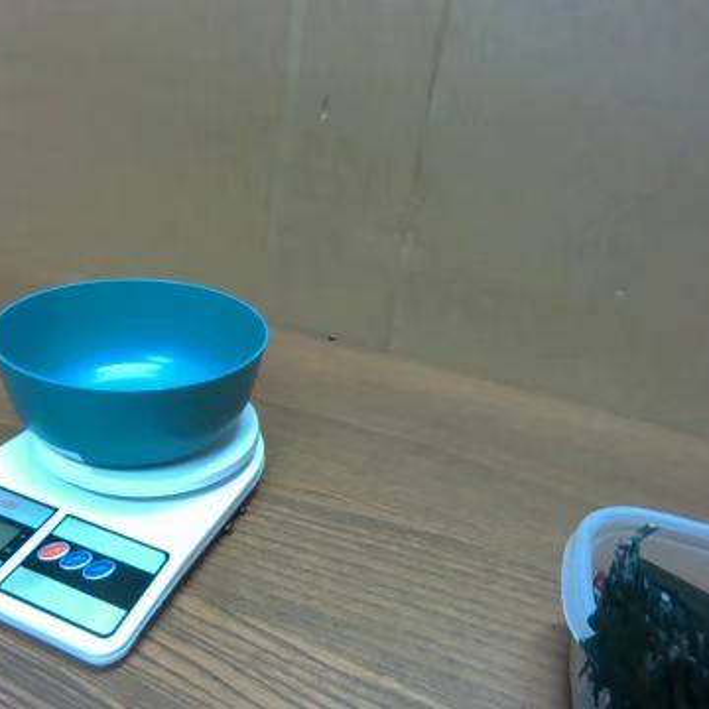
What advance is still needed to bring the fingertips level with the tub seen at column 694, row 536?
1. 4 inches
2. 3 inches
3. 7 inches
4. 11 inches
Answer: 3. 7 inches
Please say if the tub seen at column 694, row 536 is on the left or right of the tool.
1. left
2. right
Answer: 2. right
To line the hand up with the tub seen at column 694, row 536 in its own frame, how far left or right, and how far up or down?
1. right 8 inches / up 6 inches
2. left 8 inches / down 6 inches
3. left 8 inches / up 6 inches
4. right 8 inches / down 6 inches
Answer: 4. right 8 inches / down 6 inches
